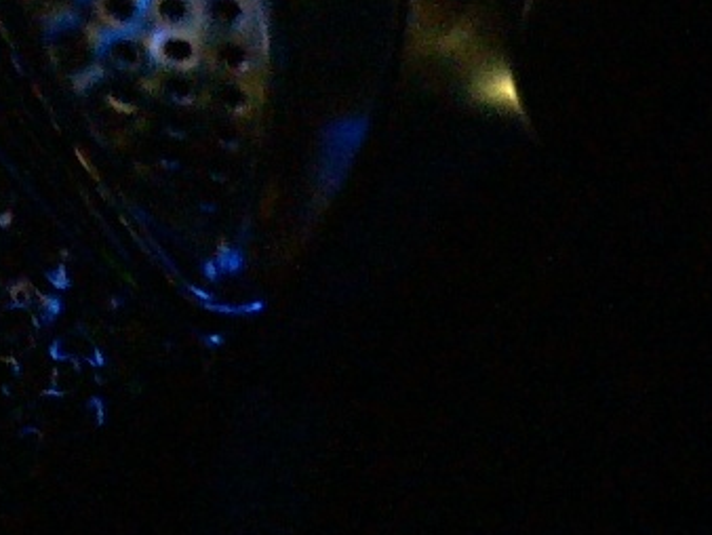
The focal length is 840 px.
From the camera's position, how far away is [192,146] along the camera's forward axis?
31.2 centimetres

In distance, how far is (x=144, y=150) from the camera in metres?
0.312

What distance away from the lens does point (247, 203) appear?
0.319 m

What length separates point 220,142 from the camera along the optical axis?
1.021 ft
